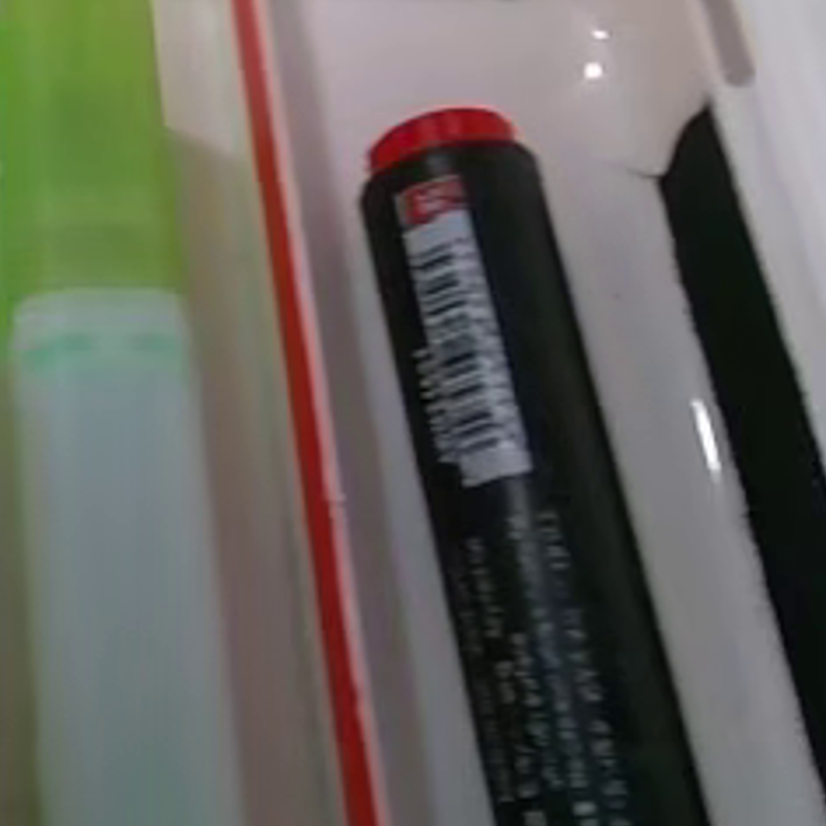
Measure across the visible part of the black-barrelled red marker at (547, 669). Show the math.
Physical span ≈ 1.7 cm
Opposite edges: (467, 691), (660, 640)
Span in the image = sqrt((660 - 467)^2 + (691 - 640)^2) = 200 px
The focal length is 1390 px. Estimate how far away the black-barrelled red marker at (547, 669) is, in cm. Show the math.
Distance from the camera = focal length * physical span / span in the image = 1390 * 1.7 / 200 = 11.8 cm
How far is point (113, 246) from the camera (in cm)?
11.9
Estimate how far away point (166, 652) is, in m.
0.109
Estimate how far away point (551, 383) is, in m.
0.127
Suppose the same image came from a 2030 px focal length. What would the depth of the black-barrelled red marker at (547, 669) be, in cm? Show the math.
Distance from the camera = focal length * physical span / span in the image = 2030 * 1.7 / 200 = 17.3 cm
